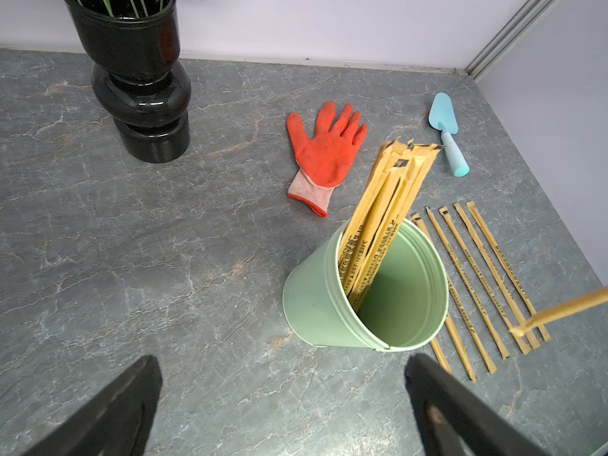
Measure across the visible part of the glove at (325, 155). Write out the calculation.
Actual size ≈ 11.0 cm
Edges: (290, 138), (350, 167)
Size in the image = √((350 − 290)² + (167 − 138)²) = 67 px
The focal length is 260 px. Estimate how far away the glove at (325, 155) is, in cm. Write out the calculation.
Depth = focal length × actual size / size in the image = 260 × 11.0 / 67 = 42.7 cm
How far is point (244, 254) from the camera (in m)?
0.34
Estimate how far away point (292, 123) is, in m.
0.44
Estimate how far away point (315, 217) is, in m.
0.39
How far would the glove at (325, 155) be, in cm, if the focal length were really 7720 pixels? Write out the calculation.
Depth = focal length × actual size / size in the image = 7720 × 11.0 / 67 = 1267.5 cm
